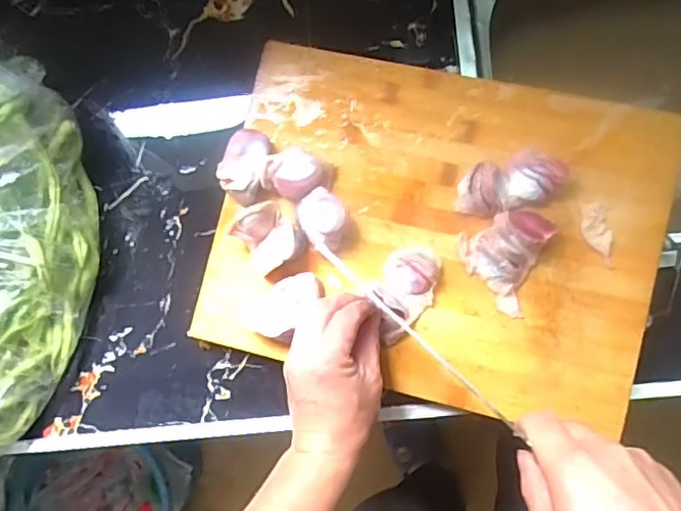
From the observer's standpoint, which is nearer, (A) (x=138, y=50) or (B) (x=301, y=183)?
(B) (x=301, y=183)

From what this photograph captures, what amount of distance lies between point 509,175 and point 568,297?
0.366 ft

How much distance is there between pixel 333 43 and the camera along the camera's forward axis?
0.531 meters

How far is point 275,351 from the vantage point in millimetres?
496

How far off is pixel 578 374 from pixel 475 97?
244mm

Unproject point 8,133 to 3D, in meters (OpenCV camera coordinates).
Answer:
(-0.257, -0.095, 0.462)

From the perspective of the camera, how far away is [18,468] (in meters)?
1.000

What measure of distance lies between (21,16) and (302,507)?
502mm

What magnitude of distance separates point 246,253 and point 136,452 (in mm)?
679

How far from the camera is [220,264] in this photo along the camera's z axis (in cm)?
51.8

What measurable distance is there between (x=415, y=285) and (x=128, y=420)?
0.291m

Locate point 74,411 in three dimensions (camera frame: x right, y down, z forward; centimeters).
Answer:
(-24.6, 14.4, 54.9)

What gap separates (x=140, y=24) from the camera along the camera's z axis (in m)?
0.550

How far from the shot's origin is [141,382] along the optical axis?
1.784ft

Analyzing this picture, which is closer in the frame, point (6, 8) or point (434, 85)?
point (434, 85)

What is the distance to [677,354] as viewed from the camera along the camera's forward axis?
49.0cm

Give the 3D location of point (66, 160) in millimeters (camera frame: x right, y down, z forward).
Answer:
(-230, -79, 500)

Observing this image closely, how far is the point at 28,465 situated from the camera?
996 mm

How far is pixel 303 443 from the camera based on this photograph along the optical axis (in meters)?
0.433

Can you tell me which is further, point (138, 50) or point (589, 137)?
point (138, 50)

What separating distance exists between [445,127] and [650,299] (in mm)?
219
